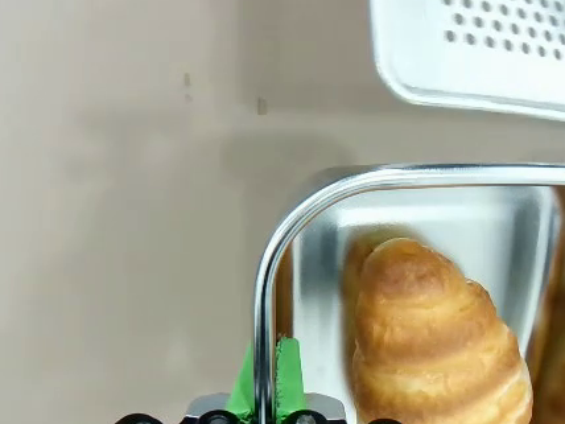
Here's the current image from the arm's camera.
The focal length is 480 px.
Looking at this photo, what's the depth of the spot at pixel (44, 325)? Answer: 34.8 centimeters
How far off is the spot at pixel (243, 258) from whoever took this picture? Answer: 35.8 centimeters
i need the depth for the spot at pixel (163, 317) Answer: 35.6 centimeters
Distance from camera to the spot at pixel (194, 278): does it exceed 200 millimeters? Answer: yep
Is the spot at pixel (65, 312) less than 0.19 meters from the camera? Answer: nope
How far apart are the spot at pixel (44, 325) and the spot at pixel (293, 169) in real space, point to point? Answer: 23.6 centimeters
